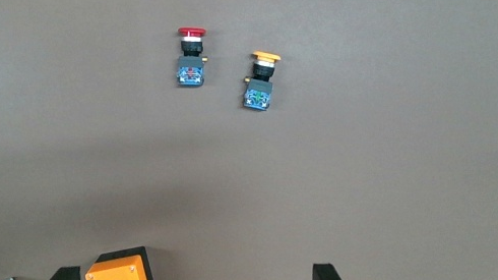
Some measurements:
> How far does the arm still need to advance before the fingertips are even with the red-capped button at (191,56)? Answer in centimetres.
39.0 cm
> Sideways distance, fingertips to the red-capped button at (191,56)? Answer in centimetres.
Left: 2.9 cm
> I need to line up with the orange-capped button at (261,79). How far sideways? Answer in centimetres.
Right: 6.8 cm
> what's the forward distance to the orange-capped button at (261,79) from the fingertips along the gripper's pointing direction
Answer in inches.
15.3 in
